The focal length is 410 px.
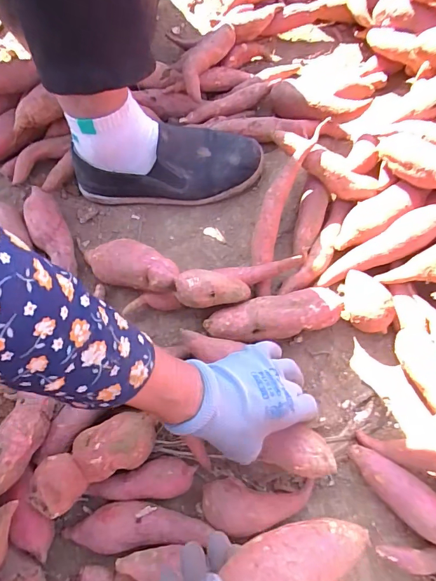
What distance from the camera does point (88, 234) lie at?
526mm

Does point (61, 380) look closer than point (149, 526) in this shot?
Yes

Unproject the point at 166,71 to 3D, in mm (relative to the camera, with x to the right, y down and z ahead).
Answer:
(-72, -306, 564)

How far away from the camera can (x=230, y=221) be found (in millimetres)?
515

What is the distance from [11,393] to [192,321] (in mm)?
210

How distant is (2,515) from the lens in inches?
13.07

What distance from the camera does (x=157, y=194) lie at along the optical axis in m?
0.52

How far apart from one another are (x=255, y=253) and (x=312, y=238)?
0.07 m

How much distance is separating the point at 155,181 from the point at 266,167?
15.4 centimetres

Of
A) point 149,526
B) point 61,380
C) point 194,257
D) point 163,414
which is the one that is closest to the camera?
point 61,380

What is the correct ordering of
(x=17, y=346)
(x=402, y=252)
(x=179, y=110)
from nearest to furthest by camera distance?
(x=17, y=346) → (x=402, y=252) → (x=179, y=110)

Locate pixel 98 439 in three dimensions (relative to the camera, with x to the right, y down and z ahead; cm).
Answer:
(-10.8, 13.5, 36.7)

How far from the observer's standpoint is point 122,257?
0.43 meters

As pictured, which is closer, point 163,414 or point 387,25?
point 163,414

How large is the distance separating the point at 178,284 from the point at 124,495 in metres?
0.20

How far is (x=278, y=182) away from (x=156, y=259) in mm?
168

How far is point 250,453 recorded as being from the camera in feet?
1.09

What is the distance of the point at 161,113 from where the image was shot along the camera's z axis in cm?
56.6

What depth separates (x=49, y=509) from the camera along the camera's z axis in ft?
1.15

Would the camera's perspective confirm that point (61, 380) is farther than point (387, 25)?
No

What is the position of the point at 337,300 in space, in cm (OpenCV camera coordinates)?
(13.0, 1.1, 44.3)

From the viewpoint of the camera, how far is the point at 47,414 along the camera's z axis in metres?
0.39

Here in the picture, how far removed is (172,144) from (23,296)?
331mm
